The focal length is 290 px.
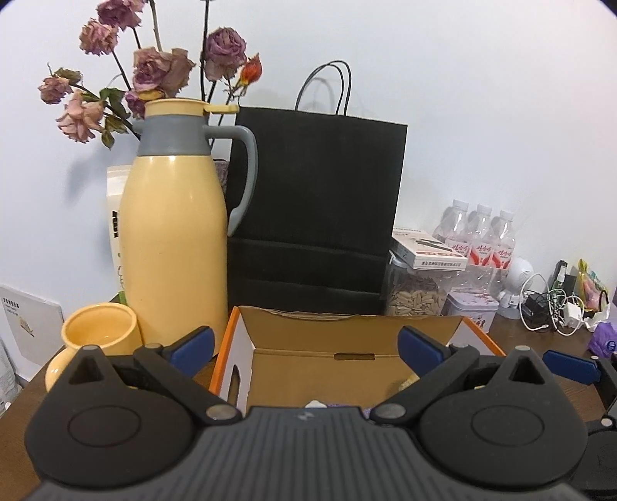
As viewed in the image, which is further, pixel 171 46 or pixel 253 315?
pixel 171 46

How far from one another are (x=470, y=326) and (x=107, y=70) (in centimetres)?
84.8

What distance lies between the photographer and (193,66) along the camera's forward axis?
293 mm

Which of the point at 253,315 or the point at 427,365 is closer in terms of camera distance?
the point at 427,365

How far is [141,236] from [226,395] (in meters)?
0.182

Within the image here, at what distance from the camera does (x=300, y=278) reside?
450mm

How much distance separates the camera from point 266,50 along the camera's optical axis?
1.399ft

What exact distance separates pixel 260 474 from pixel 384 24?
62.9cm

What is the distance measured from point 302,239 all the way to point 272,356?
0.580 ft

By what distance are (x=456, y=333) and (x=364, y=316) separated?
15.7 cm

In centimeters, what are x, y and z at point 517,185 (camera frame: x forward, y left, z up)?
(50.7, -47.5, 16.1)

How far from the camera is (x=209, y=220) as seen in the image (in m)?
0.302

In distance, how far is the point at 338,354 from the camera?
1.269ft

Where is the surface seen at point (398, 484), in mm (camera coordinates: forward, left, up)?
(38, -17, -41)

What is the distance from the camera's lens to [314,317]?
360 millimetres

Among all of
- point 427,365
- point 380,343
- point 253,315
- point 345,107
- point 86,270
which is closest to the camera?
point 427,365

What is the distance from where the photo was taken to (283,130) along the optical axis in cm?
38.9

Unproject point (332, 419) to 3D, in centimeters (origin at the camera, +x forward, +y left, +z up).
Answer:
(5.9, -0.6, -3.7)

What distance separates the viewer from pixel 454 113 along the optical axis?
0.464 meters

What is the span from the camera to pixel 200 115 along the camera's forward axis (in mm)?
273

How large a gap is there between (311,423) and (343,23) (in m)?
0.596

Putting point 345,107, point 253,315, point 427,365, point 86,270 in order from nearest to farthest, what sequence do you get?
point 427,365
point 253,315
point 345,107
point 86,270

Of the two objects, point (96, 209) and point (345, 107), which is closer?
point (345, 107)
